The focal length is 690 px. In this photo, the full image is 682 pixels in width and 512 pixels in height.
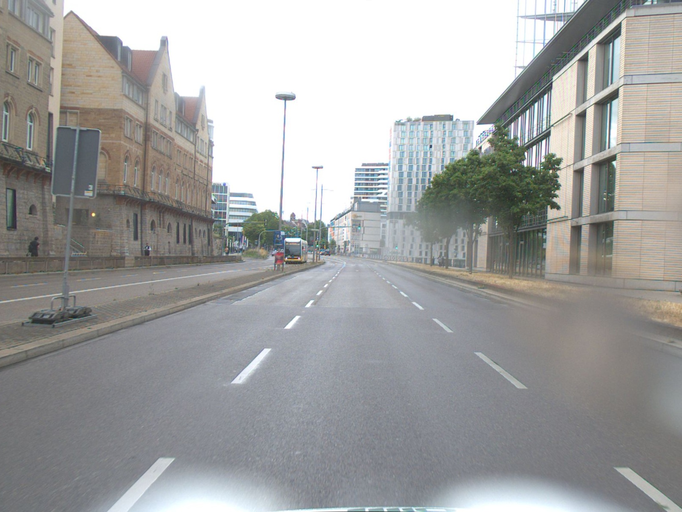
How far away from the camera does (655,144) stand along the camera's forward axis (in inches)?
1492

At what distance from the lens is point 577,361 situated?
10108mm

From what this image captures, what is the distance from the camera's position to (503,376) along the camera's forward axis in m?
8.77

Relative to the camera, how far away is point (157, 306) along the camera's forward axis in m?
17.4

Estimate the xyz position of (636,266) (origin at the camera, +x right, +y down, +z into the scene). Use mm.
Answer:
(16605, 580, 38166)

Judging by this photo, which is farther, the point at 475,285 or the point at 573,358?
the point at 475,285

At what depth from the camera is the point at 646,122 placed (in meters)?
38.1

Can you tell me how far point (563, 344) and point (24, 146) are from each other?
3980 cm

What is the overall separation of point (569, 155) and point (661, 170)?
35.4 feet

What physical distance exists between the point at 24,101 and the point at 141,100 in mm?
24129

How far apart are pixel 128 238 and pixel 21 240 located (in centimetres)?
1996

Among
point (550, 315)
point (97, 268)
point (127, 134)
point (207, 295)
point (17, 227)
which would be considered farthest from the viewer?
point (127, 134)

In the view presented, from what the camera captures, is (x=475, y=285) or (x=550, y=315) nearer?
(x=550, y=315)

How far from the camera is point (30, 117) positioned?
44547mm

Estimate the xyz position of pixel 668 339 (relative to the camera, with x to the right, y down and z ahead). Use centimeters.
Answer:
(560, 136, 1156)

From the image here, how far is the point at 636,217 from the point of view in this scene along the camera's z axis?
1504 inches

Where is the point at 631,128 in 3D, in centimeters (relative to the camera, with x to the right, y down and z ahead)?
(1619, -677, 3782)

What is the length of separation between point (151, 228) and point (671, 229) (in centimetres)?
4746

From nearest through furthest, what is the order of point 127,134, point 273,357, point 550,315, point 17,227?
point 273,357 → point 550,315 → point 17,227 → point 127,134

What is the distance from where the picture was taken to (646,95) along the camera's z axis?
1501 inches

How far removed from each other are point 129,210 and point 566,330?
178ft

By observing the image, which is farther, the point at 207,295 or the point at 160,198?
the point at 160,198

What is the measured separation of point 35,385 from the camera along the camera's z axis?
7.90 meters
